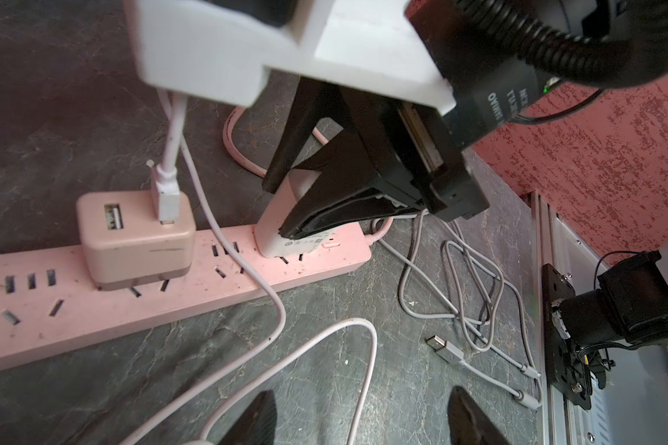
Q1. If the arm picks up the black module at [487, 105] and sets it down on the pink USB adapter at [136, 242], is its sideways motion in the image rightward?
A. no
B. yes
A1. A. no

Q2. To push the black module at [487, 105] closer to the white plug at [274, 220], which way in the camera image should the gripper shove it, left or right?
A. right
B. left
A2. B. left

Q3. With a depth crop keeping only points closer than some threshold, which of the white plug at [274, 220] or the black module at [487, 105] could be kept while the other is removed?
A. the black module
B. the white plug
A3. A. the black module

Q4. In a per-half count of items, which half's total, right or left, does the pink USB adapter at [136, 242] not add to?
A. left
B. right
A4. B. right

